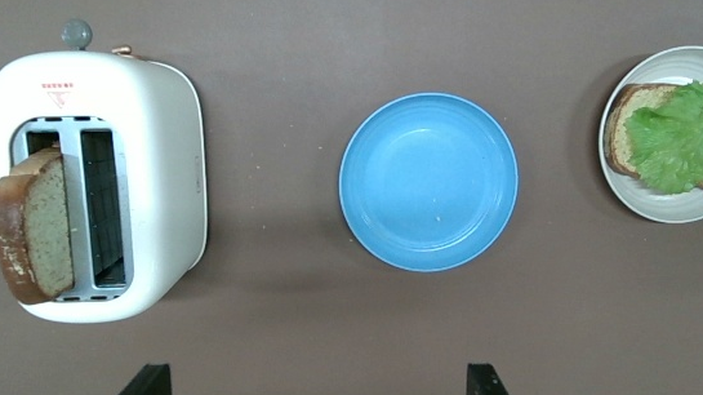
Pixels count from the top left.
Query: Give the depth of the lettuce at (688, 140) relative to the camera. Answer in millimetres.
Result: 542mm, roughly.
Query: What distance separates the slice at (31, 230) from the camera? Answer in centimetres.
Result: I'd say 34.5cm.
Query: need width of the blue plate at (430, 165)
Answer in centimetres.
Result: Around 19.8cm across.
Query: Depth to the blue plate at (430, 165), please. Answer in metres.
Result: Roughly 0.564m from the viewpoint.
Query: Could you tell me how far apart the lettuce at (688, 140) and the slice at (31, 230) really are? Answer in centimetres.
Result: 62.7cm or so.
